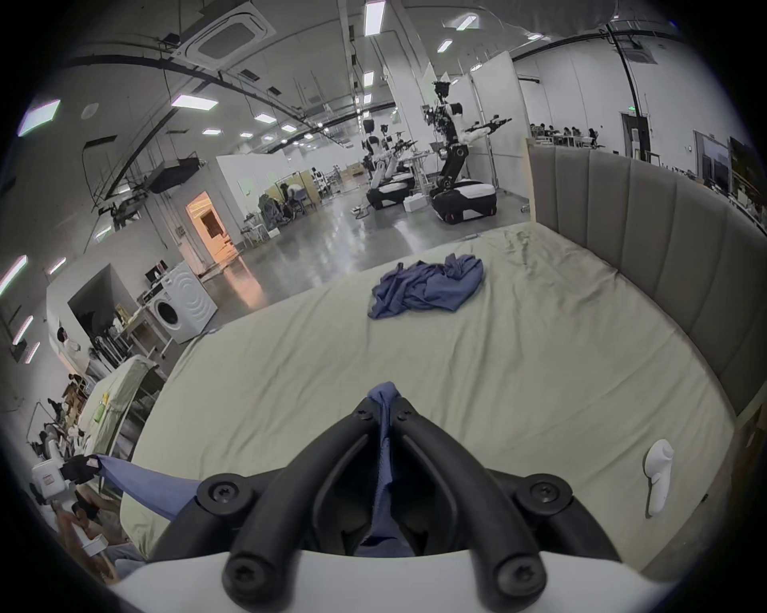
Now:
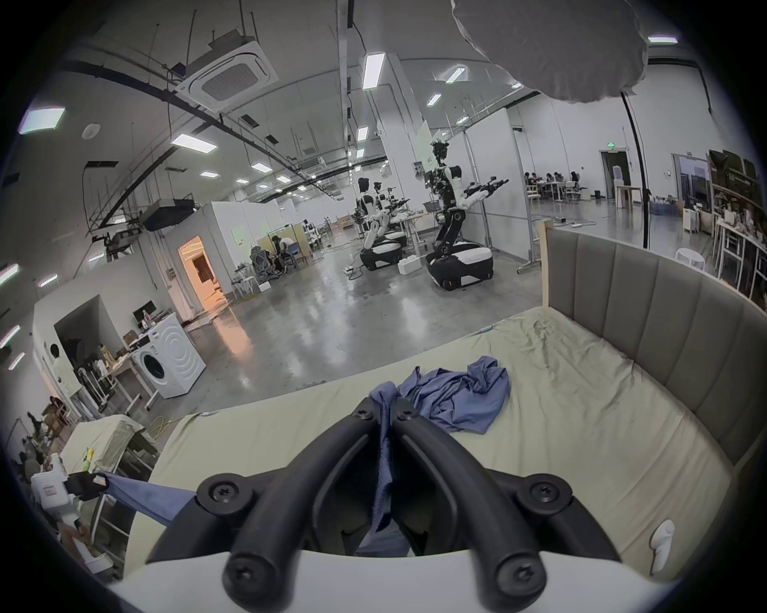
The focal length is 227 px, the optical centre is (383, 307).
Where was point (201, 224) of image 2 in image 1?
[208, 179]
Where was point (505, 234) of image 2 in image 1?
[512, 175]
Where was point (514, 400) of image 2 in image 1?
[487, 287]
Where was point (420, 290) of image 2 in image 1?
[424, 224]
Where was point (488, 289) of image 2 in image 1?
[490, 224]
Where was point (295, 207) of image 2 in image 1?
[303, 157]
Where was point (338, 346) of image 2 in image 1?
[341, 275]
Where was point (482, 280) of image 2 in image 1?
[485, 216]
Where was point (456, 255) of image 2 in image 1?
[458, 189]
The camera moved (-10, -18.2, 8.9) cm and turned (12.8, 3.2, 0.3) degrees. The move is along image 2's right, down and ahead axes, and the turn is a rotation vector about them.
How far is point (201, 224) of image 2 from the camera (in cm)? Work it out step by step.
In image 1: (208, 179)
Lens distortion: too large to triangulate
Estimated depth ≈ 512.1 cm
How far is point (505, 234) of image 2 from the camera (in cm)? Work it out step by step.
In image 1: (512, 175)
Lens distortion: too large to triangulate
Estimated depth ≈ 253.6 cm
